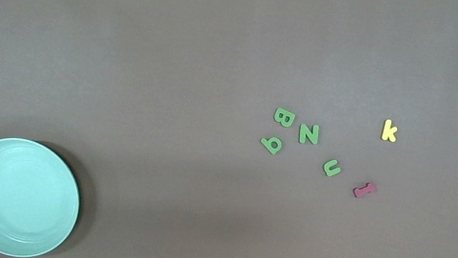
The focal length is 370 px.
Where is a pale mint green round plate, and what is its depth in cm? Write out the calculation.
Position in the image: (28, 188)
Endpoints: (28, 140), (28, 256)
Size in pixels = 256 - 140 = 116 px
True size ~ 19.5 cm
Depth = focal length * true size / size in pixels = 370 * 19.5 / 116 = 62.2 cm
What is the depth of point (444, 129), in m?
0.60
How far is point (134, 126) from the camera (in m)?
0.61
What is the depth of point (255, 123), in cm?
60.5
